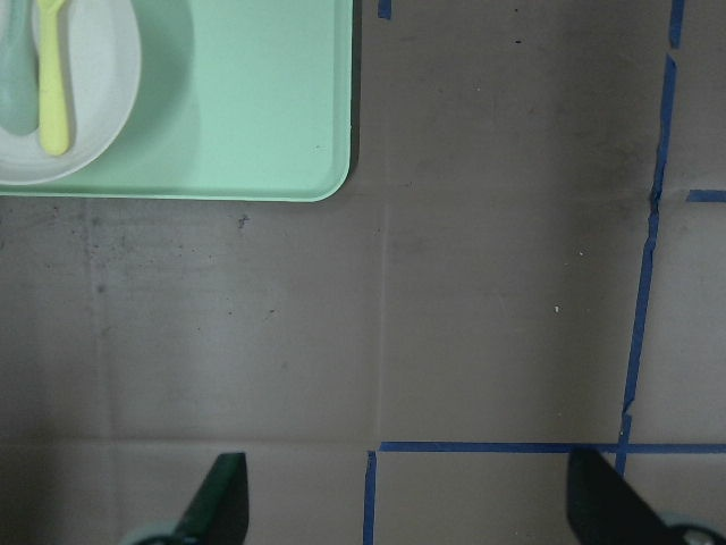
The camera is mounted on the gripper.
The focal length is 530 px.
### Should the TCP slide left or right to align with the fork at (50, 81)?
A: right
B: left
B: left

### in the cam frame, jaws up or down toward the fork at (50, 81)
A: down
B: up
B: up

### If the end effector travels 70 cm straight along where it's pointed, does it stop short of the fork at (50, 81)?
A: No
B: Yes
A: No

